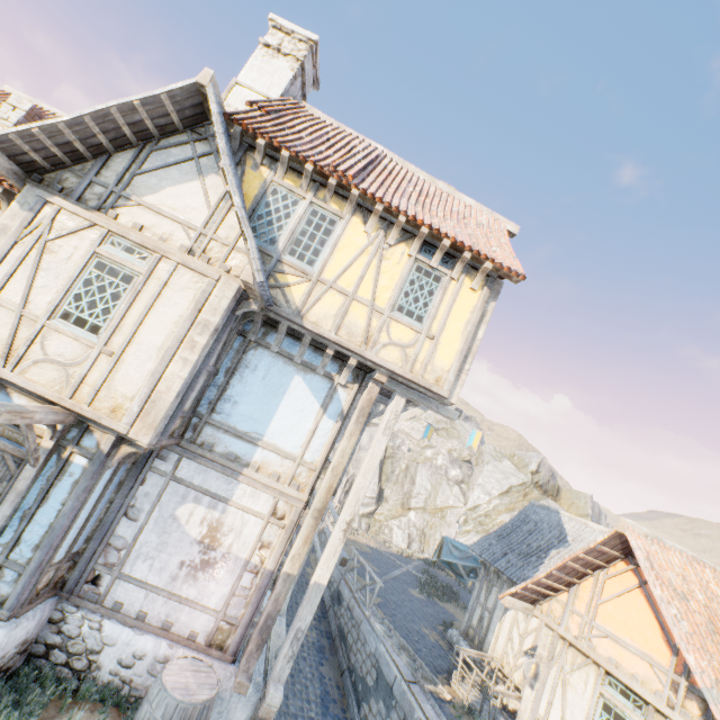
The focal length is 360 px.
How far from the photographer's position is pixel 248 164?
7.24 meters

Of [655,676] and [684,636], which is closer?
[684,636]

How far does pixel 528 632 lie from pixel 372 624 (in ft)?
17.0

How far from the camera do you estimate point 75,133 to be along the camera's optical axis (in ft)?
20.0

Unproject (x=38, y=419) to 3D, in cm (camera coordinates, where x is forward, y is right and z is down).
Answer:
(500, -446, 82)

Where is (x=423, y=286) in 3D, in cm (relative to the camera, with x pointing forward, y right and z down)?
(757, 134, -155)

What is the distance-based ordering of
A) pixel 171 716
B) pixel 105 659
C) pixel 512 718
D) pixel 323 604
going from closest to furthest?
pixel 171 716 < pixel 105 659 < pixel 512 718 < pixel 323 604

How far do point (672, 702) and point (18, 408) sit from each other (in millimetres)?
11923

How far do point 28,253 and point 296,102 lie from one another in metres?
7.37

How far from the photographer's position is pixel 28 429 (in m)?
5.03

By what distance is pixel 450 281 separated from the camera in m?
7.70

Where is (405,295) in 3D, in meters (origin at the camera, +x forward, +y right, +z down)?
(7.46, 0.94, -1.34)

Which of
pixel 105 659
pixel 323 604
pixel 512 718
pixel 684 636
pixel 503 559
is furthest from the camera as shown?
pixel 323 604

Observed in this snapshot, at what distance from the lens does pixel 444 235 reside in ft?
24.1

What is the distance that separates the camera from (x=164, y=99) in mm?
6188

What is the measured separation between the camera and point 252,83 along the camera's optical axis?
9469mm

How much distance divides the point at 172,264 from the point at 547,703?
41.6 ft

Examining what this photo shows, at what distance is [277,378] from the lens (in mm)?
7324

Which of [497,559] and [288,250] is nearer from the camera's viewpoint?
[288,250]

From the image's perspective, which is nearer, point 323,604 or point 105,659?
point 105,659

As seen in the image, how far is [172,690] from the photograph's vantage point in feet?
17.1

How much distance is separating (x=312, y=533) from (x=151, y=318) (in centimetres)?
483

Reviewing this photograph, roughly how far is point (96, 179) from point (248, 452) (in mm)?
5756
